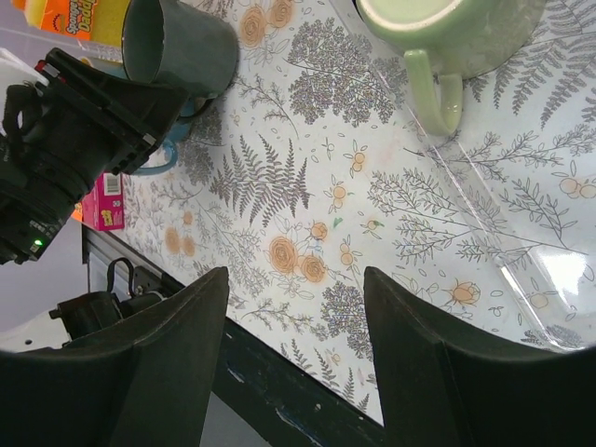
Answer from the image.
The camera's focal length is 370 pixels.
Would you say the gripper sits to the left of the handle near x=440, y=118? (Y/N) Y
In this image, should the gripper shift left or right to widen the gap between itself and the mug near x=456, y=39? left
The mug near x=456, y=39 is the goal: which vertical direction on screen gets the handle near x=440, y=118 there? up
